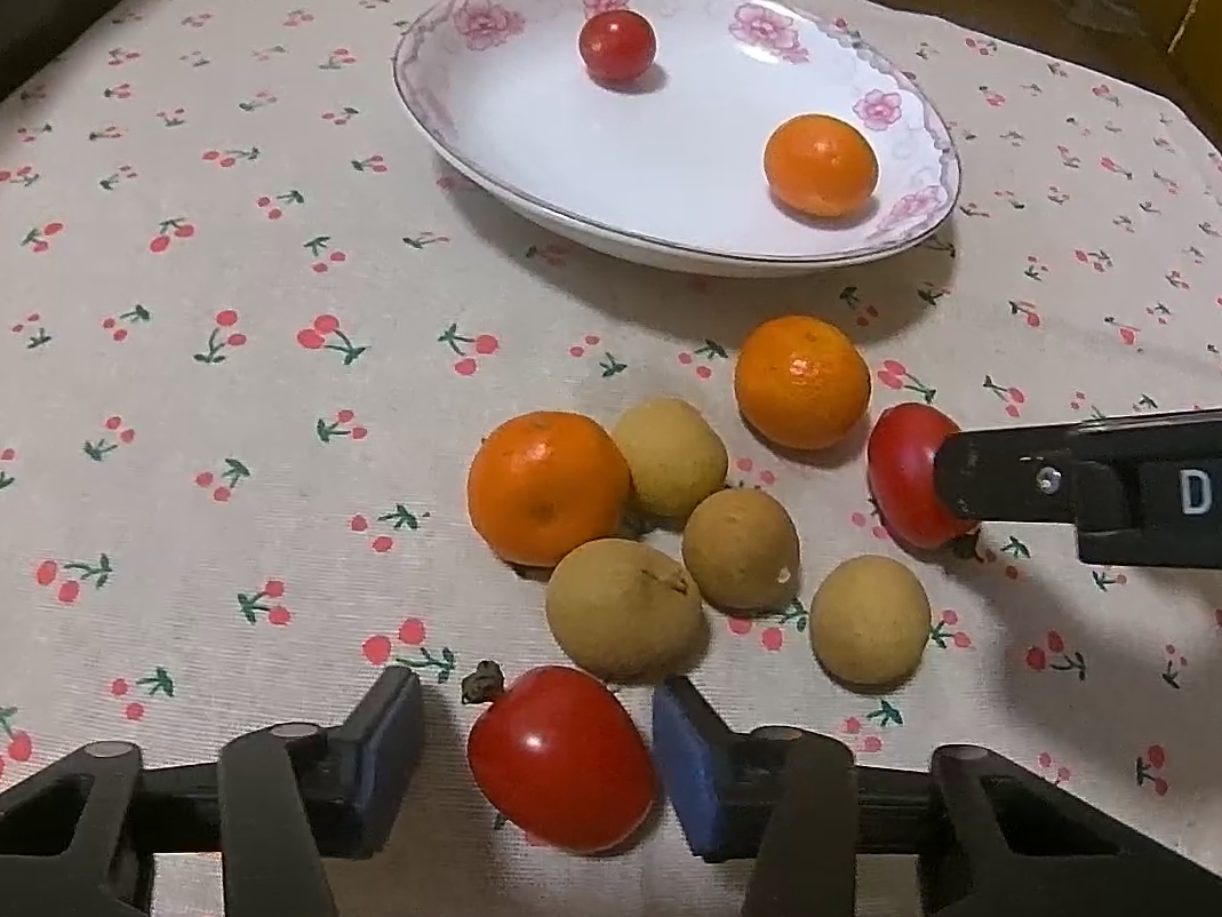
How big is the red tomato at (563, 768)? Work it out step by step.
Physical size ≈ 2.9 cm
Opposite edges: (511, 821), (624, 708)
Apparent size = sqrt((624 - 511)^2 + (821 - 708)^2) = 160 px
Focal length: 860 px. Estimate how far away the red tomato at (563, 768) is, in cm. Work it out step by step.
Distance from the camera = focal length * physical size / apparent size = 860 * 2.9 / 160 = 15.6 cm
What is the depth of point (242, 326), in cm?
21.8
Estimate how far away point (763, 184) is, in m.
0.262
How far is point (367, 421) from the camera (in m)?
0.206
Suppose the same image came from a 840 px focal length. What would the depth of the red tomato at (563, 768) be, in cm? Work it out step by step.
Distance from the camera = focal length * physical size / apparent size = 840 * 2.9 / 160 = 15.2 cm
